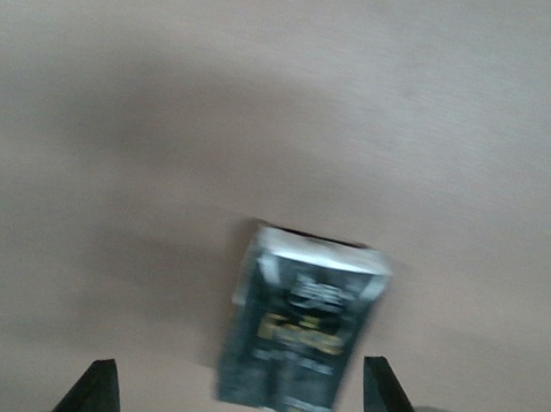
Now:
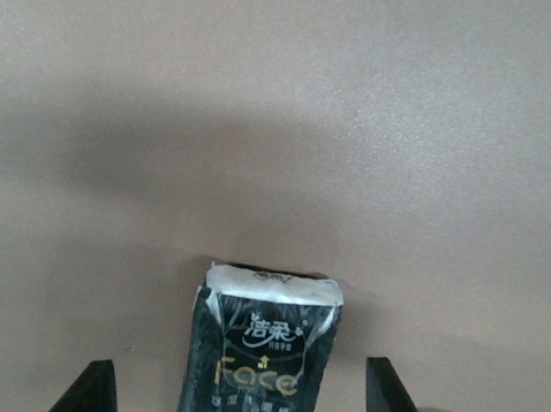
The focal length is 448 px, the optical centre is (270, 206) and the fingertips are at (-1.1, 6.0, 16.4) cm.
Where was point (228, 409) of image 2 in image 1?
[269, 362]
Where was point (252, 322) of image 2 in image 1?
[299, 283]
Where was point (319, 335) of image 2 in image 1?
[369, 301]
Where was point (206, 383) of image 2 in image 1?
[250, 337]
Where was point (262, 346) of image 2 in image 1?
[308, 307]
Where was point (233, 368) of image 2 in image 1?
[278, 325]
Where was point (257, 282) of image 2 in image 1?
[308, 247]
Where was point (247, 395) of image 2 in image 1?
[289, 351]
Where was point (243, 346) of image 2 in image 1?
[290, 305]
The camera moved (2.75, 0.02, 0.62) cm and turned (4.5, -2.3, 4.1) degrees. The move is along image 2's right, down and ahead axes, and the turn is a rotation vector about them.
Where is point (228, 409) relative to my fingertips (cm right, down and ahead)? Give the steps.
In image 1: (269, 362)
Lens distortion: small
With the camera's turn undone = (269, 362) rotated by (-4.5, 2.3, -4.1) degrees = (300, 402)
Disparity in x = 300 − 228 = 72 px
Pixels from centre = 300 − 270 = 30 px
Depth = (focal length × move right − pixels from centre × move ahead) / disparity = (448 × 2.75 − 30 × 0.62) / 72 = (1232 − 18.6) / 72 = 1213.4 / 72 = 16.9 cm
Right of the camera = (x − centre x) × depth / focal length = (228 − 270) × 16.9 / 448 = -1.6 cm
Down from the camera = (y − centre y) × depth / focal length = (409 − 206) × 16.9 / 448 = 7.7 cm
From the fingertips = (right, down, depth) − fingertips = (-1.6, 7.7, 16.9) − (-1.1, 6.0, 16.4) = (-0.5, 1.7, 0.5) cm
Between the fingers? maybe
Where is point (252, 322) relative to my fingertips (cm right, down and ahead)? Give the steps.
In image 1: (299, 283)
Lens distortion: small
With the camera's turn undone = (299, 283) rotated by (-4.5, 2.3, -4.1) degrees = (325, 317)
Disparity in x = 325 − 252 = 73 px
Pixels from centre = 325 − 270 = 55 px
Depth = (focal length × move right − pixels from centre × move ahead) / disparity = (448 × 2.75 − 55 × 0.62) / 73 = (1232 − 34.1) / 73 = 1197.9 / 73 = 16.4 cm
Right of the camera = (x − centre x) × depth / focal length = (252 − 270) × 16.4 / 448 = -0.7 cm
Down from the camera = (y − centre y) × depth / focal length = (322 − 206) × 16.4 / 448 = 4.2 cm
From the fingertips = (right, down, depth) − fingertips = (-0.7, 4.2, 16.4) − (-1.1, 6.0, 16.4) = (0.4, -1.8, 0.0) cm
Between the fingers? maybe
